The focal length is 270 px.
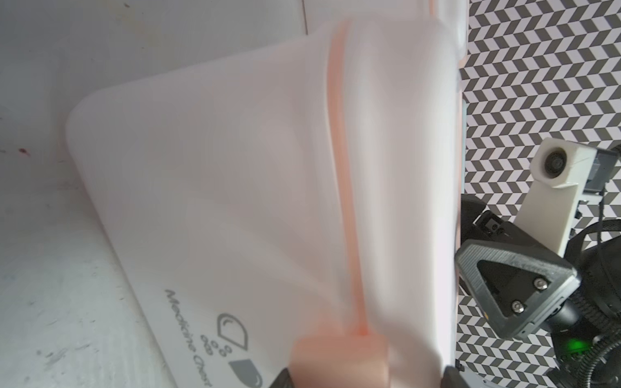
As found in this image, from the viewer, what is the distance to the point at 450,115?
6.1 centimetres

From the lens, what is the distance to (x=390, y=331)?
0.265 feet

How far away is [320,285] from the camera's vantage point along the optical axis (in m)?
0.087

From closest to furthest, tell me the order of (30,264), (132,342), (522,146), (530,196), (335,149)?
(335,149) → (30,264) → (132,342) → (530,196) → (522,146)

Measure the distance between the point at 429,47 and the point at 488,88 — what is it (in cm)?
68.5

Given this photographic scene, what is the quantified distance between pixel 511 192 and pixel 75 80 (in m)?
0.719

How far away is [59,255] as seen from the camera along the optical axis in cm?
13.5

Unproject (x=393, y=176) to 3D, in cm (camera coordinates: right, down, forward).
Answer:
(2.1, -0.4, 6.6)

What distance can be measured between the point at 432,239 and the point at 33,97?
161 mm

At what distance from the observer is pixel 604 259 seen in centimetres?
18.7

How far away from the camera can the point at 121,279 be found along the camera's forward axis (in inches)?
6.06

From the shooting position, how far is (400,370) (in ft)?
0.272

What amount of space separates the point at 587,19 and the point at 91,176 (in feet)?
2.613

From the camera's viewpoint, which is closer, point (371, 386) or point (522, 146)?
point (371, 386)

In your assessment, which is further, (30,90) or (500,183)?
(500,183)

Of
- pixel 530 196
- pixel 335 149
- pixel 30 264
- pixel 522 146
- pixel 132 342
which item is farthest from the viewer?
pixel 522 146

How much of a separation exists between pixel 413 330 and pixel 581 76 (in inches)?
28.25

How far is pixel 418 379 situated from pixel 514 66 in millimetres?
709

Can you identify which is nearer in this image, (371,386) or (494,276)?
(371,386)

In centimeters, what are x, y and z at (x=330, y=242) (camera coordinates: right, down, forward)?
(0.7, 1.4, 7.9)

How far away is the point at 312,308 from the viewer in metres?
0.092

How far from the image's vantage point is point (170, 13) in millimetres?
182

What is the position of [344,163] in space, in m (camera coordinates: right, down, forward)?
(0.009, -0.007, 0.066)
